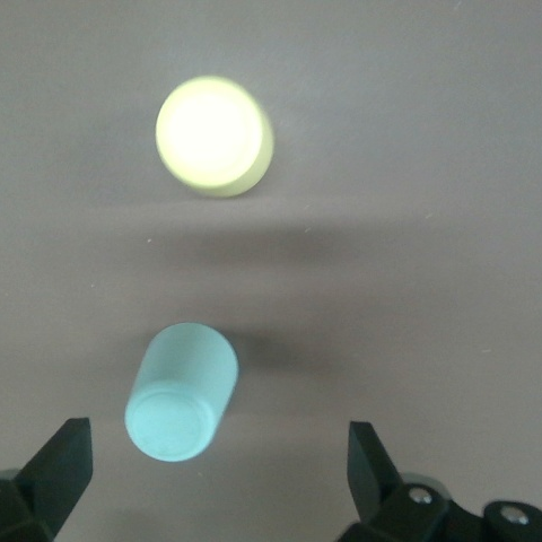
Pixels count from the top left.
Sideways and up-down adjustment to point the claw at the yellow cup near [212, 136] (inches)? Leave out the unit. Positive means left and down.
=> +0.4, -4.9
Sideways, where's the sage green cup near [181, 390] compared to the fingertips (inches)? Leave out the unit. Positive means left.
=> +1.3
The yellow cup near [212, 136]: still ahead of the fingertips after they advance 2 in in the direction they face?
=> yep
Distance from the jaw tips to the sage green cup near [181, 390] along the approach axis (inches)? Leave out the unit.
=> 3.8
